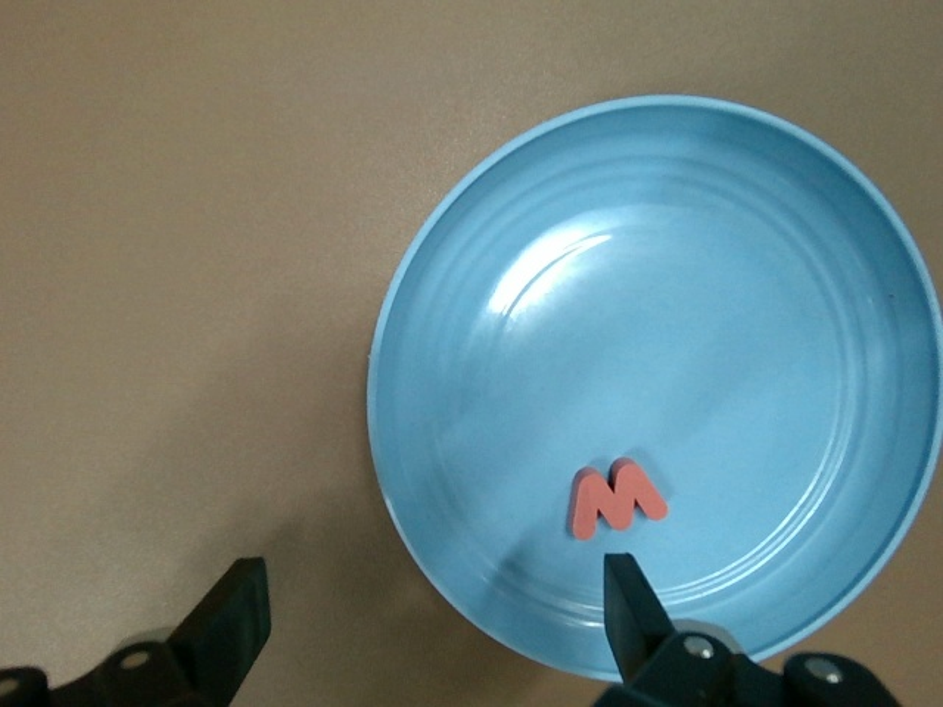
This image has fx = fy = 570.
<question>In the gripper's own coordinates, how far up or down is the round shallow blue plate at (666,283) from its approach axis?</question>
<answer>8.0 cm up.</answer>
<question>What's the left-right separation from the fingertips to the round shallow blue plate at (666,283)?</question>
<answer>8.1 cm right.</answer>
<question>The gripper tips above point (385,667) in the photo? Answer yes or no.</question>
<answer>Yes.</answer>
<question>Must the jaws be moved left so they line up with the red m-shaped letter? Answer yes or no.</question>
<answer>No.</answer>
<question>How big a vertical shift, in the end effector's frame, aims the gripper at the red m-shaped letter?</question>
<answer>0.3 cm up.</answer>
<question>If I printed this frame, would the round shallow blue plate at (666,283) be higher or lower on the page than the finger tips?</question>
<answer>Higher.</answer>
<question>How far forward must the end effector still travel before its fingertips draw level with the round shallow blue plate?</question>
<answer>Around 5.2 cm.</answer>
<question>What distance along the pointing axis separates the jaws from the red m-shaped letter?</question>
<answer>Around 4.1 cm.</answer>
